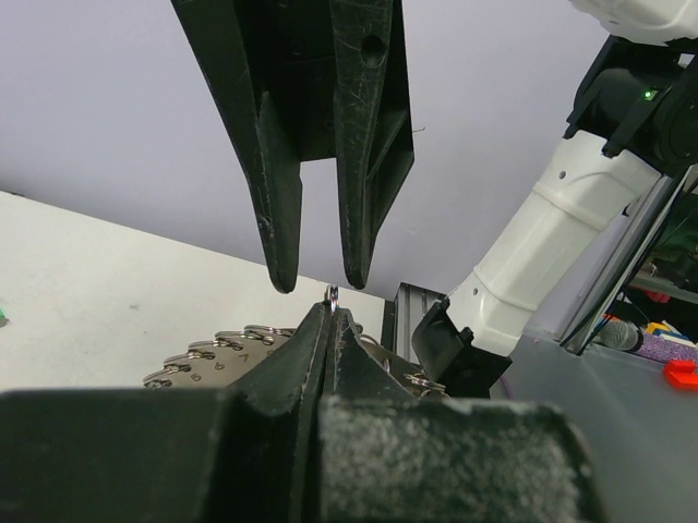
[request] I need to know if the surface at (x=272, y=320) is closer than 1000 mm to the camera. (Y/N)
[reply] Y
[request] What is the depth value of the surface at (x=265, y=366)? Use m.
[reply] 0.091 m
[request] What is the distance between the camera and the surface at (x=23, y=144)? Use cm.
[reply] 71.3 cm
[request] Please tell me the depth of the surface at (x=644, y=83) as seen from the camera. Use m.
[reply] 0.298 m
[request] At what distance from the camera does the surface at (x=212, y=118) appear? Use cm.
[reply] 65.4 cm
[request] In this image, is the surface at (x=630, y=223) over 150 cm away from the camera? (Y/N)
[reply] N
